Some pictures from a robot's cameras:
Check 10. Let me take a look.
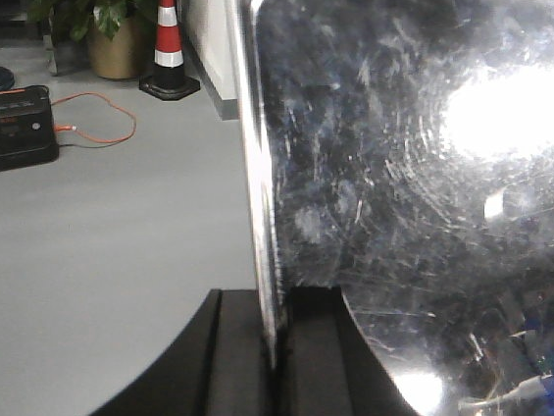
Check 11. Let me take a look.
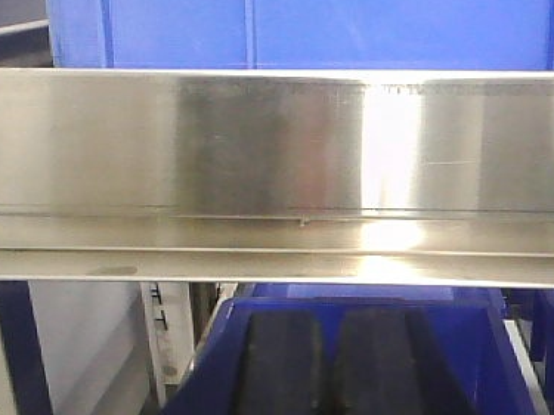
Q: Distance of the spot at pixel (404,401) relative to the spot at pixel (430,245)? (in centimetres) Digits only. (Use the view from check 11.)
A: 25.7
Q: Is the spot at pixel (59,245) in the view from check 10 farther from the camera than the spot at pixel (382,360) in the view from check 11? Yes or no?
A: yes
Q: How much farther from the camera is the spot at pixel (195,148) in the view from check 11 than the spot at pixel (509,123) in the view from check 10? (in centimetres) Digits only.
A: 16.5
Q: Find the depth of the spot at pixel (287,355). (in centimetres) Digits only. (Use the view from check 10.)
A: 9.7
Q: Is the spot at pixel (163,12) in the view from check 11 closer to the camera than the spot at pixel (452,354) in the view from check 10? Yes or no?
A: no
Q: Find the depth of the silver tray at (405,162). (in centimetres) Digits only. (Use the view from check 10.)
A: 14.4
